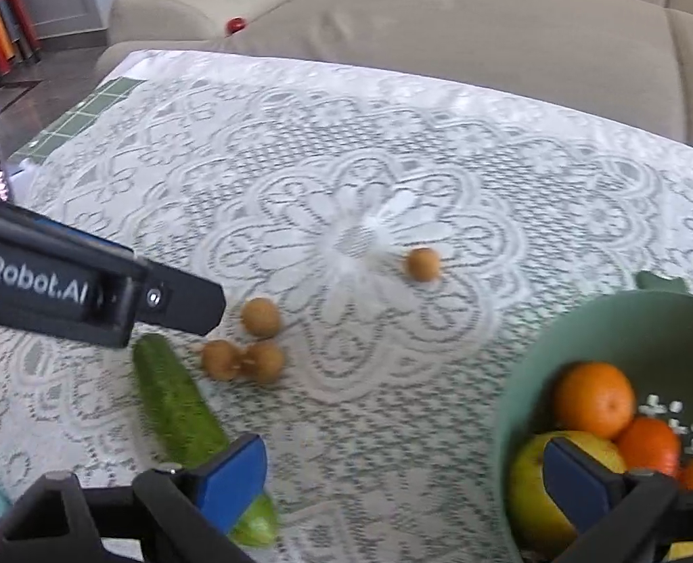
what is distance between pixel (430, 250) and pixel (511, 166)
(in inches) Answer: ~6.1 inches
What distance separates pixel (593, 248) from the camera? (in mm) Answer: ~369 millimeters
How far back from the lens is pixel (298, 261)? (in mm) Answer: ~387 millimeters
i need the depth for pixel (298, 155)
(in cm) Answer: ~48.4 centimeters
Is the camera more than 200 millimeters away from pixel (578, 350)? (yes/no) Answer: yes
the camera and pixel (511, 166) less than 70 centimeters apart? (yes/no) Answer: yes
